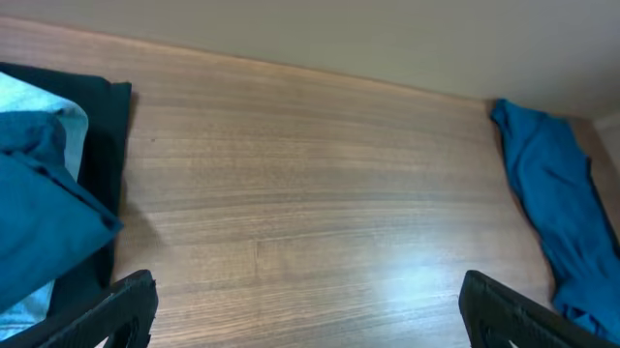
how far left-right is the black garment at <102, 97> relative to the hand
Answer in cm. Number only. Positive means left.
+24.0
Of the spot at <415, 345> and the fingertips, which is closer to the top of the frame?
the fingertips
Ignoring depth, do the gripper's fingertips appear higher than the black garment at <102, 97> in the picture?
no
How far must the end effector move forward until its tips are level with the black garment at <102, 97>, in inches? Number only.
11.4
